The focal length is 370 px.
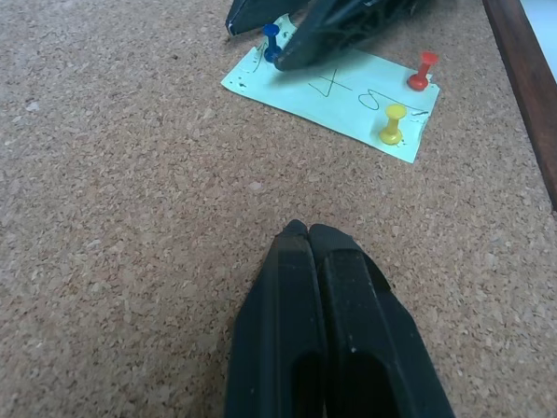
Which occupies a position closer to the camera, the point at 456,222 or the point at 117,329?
the point at 117,329

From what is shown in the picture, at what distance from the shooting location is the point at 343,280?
0.07 m

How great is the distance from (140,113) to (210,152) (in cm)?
3.1

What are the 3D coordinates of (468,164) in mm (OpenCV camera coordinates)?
(65, -15, 124)

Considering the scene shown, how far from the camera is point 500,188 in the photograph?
0.12m

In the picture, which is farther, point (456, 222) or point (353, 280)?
point (456, 222)

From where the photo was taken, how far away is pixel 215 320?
3.58 inches

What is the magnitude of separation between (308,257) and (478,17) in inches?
6.66

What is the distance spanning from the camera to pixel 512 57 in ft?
0.52

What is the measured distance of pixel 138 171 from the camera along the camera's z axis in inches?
4.47

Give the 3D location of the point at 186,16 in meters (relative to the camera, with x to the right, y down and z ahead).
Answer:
(-0.041, -0.085, 0.160)

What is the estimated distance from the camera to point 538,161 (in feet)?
0.41

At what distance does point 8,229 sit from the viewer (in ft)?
0.33

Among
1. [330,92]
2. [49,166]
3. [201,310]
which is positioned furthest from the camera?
[330,92]

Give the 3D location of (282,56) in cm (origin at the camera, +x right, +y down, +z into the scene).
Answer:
(0.1, -5.4, 12.8)

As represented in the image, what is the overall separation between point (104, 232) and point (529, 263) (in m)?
0.12

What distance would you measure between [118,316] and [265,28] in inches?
4.54

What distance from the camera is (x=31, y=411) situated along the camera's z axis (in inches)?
3.08

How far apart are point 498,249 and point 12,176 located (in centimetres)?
14.7

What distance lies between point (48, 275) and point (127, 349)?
0.03m

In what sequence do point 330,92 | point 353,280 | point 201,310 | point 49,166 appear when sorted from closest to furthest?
point 353,280
point 201,310
point 49,166
point 330,92

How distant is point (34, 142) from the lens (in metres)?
0.12

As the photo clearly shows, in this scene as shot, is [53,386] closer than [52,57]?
Yes
